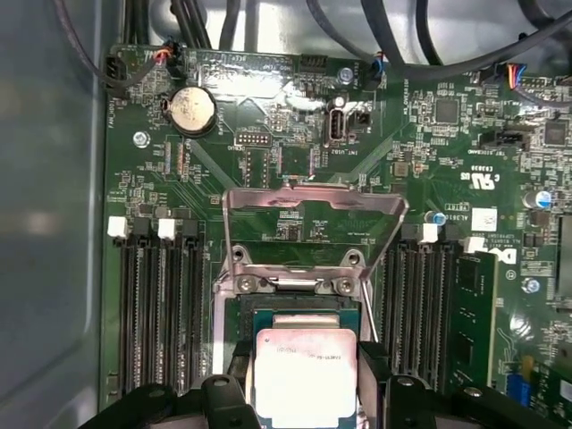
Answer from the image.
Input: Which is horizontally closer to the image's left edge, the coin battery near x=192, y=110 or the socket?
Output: the coin battery
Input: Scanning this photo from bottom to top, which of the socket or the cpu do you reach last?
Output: the socket
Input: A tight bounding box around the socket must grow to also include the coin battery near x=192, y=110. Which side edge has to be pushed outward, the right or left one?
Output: left
